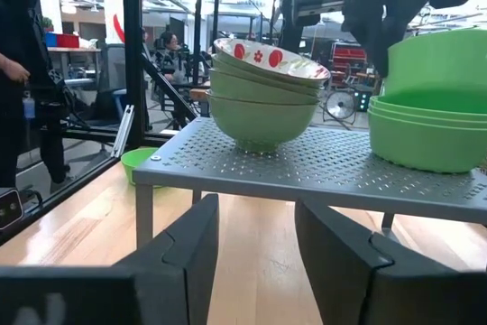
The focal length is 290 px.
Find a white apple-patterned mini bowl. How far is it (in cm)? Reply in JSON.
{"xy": [261, 58], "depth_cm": 30.0}
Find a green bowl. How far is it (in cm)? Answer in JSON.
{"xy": [434, 148], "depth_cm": 27.1}
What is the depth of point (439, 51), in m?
0.262
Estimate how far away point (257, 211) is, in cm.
53.0
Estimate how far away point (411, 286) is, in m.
0.046
